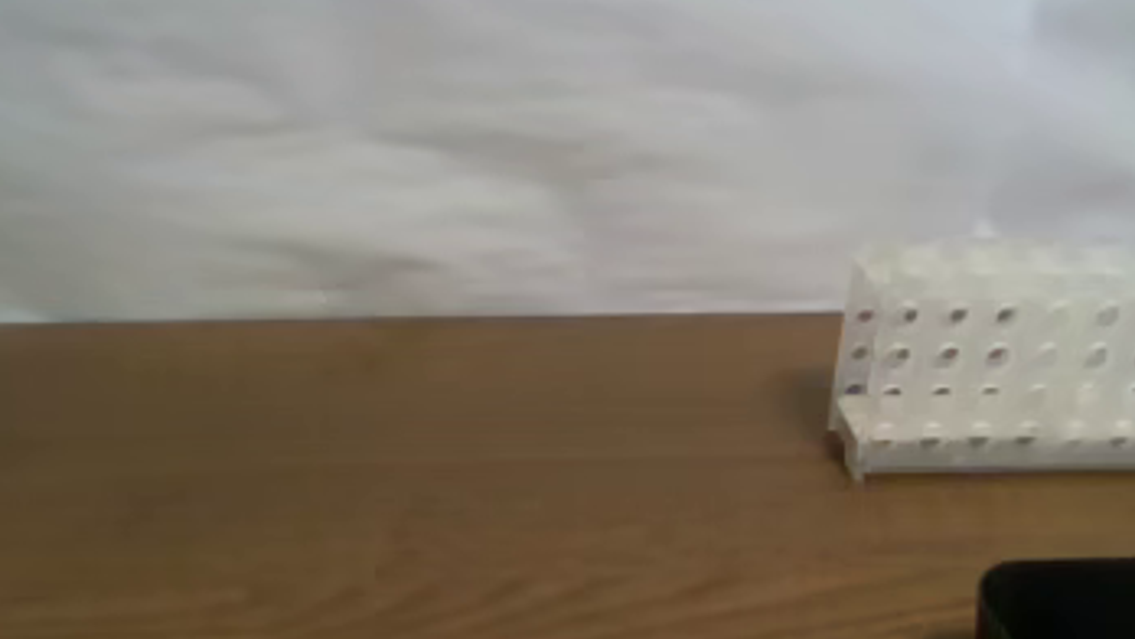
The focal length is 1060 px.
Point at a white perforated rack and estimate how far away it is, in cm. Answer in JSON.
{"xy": [1035, 356], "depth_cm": 45.8}
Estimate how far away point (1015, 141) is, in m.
0.601
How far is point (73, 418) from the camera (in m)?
0.527
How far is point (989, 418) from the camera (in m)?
0.473
